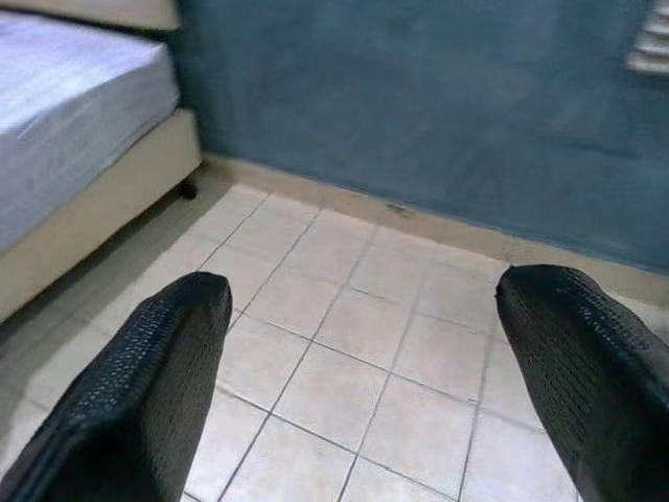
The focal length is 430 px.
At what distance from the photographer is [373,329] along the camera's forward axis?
3.182 feet

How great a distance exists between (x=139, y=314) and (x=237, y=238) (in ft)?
3.693

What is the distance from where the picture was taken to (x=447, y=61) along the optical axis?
0.878 m

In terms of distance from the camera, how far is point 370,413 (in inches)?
33.17

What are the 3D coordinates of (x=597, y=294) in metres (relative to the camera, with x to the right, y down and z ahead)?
(0.047, 0.008, 0.077)

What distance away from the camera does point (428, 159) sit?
1.032m

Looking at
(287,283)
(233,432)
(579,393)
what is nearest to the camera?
(579,393)

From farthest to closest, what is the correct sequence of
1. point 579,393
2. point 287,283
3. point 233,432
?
1. point 287,283
2. point 233,432
3. point 579,393

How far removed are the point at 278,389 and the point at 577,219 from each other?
30.18 inches

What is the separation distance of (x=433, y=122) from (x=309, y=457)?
74.5cm

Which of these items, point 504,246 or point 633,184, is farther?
point 504,246

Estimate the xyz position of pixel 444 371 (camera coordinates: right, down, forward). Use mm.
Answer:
(225, 256, 900)

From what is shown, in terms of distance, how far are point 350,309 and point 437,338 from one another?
8.21 inches

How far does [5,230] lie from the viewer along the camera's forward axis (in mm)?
804

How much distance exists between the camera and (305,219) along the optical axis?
1.232 metres

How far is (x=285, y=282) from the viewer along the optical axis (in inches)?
41.94

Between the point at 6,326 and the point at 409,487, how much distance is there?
0.936m

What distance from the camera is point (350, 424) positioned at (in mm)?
828

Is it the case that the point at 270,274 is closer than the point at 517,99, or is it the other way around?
the point at 517,99

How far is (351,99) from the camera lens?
39.66 inches

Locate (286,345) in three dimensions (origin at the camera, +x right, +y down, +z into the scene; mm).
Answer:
(-114, 210, 942)

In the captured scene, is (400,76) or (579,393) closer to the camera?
(579,393)

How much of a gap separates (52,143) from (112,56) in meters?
0.261
